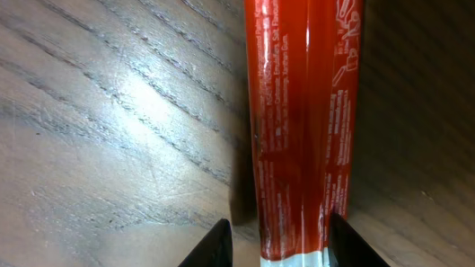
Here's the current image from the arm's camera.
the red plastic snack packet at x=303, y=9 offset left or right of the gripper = right by 0.008 m
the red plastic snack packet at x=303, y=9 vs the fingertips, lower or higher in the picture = higher
